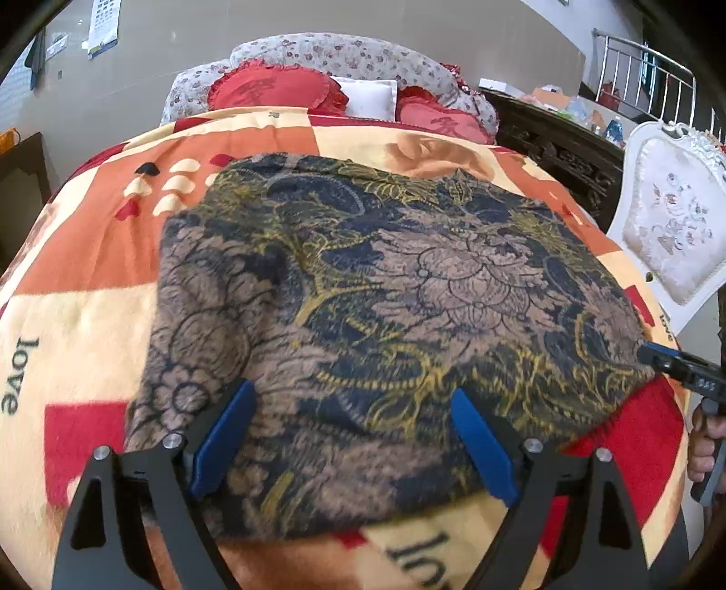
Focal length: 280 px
How much more remote from the camera is the white pillow at (372, 95) than the small garment at (363, 318)?
21.6 in
What is the depth separation between the point at (291, 505) and the point at (189, 161), the farther of the two?
6.3 in
Tell me the distance between the point at (384, 418) and the small garment at (363, 318).
2.0 in
Determine the distance from the point at (389, 129) to the white pillow at (372, 95).
21.6 in
Looking at this photo, would you say the point at (422, 264) is nearer to the camera than the point at (242, 108)? Return a boolean.
true
Which would the camera see as farther away: the point at (347, 137) or the point at (384, 418)?
the point at (347, 137)
